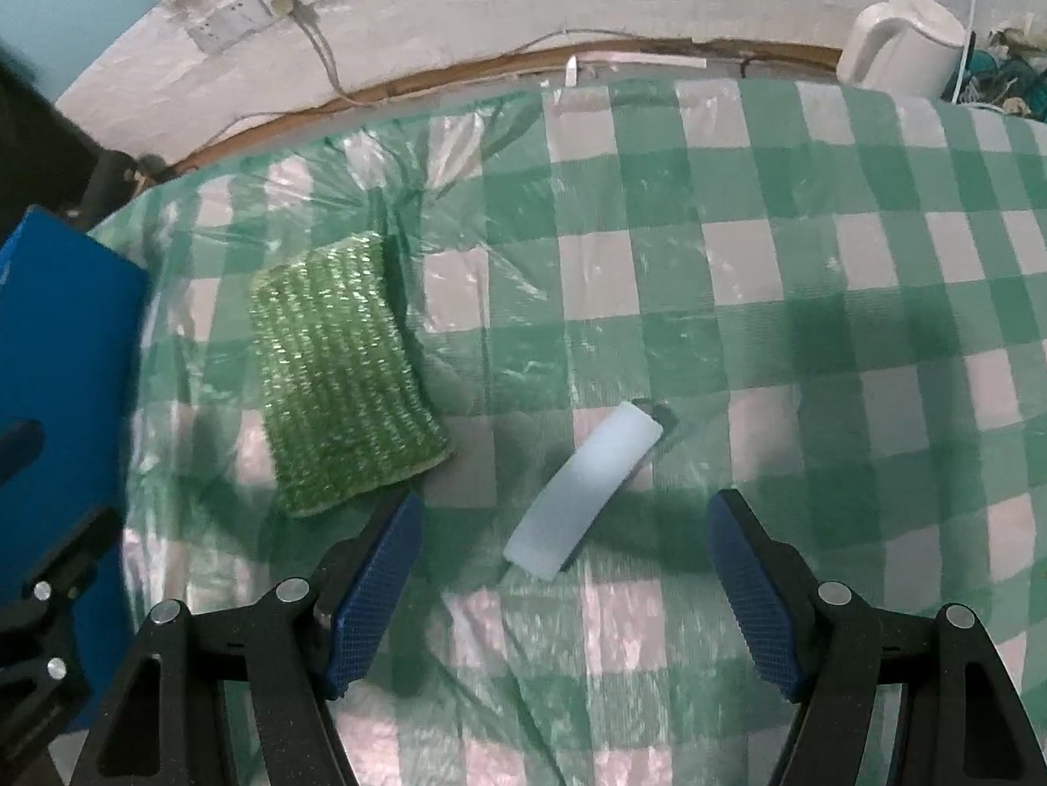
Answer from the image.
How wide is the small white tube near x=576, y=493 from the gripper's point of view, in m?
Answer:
Roughly 0.020 m.
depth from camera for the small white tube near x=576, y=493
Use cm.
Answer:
Roughly 16.4 cm.
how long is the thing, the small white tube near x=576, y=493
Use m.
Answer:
I'd say 0.070 m.
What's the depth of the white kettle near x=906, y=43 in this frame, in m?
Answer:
Depth: 0.361 m.
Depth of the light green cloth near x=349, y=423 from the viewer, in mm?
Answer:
169 mm, roughly.
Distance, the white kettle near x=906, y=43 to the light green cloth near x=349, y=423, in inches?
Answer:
My estimate is 27.2 in.
